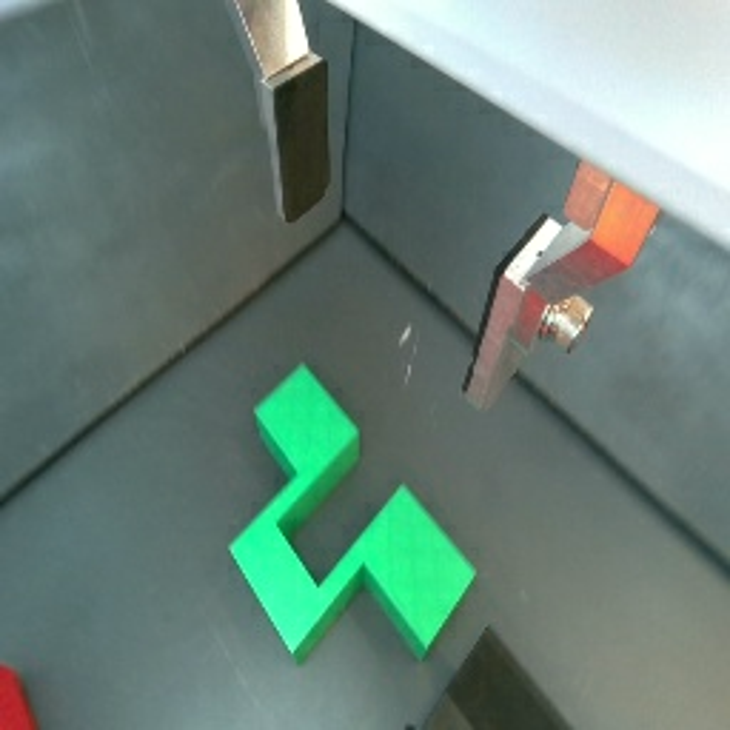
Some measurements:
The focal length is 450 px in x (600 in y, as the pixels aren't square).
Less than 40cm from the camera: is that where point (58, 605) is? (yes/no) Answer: yes
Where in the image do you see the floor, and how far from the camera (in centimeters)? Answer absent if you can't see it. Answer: (343, 528), 30.5cm
